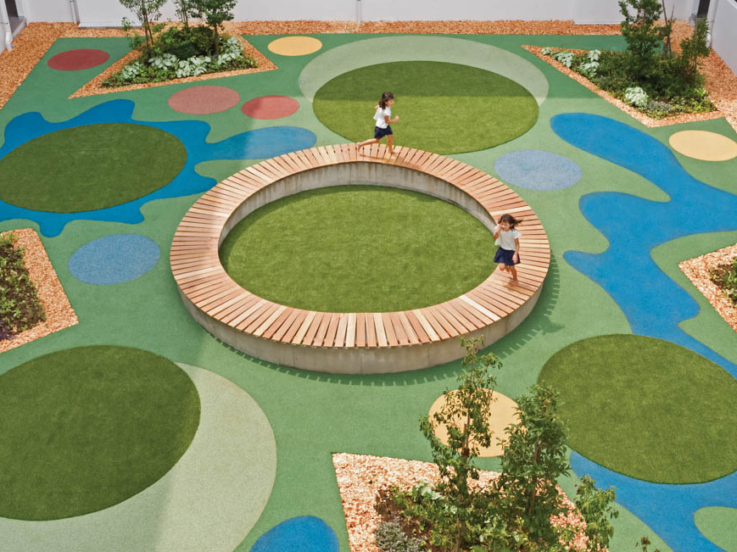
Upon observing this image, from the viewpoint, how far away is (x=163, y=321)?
41.8 ft

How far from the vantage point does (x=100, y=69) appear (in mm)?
20425

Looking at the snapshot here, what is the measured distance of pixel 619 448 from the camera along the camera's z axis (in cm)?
1071

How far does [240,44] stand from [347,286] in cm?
1038

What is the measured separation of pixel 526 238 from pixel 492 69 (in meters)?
7.89

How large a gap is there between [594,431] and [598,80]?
11.2m

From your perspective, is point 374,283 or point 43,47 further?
point 43,47

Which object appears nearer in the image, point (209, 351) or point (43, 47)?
point (209, 351)

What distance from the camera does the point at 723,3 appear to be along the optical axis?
21.0 m

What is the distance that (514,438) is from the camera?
846 cm

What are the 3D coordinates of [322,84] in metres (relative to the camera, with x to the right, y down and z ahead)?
(-1.05, -4.41, 19.70)

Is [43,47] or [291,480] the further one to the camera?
[43,47]

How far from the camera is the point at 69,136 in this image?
17.7 m

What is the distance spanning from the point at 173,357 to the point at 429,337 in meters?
3.55

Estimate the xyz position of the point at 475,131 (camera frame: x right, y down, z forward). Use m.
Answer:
(2.21, -3.01, 17.80)

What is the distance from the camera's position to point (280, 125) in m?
18.0

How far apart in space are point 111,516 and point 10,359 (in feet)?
11.2

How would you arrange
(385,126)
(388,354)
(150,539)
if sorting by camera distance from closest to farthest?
(150,539) → (388,354) → (385,126)

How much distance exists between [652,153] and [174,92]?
10421 millimetres

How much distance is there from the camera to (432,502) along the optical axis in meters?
9.18

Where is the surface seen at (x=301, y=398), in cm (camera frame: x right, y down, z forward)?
(-87, 159, 1143)

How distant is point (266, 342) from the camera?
465 inches

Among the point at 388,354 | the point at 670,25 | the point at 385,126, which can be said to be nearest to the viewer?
the point at 388,354
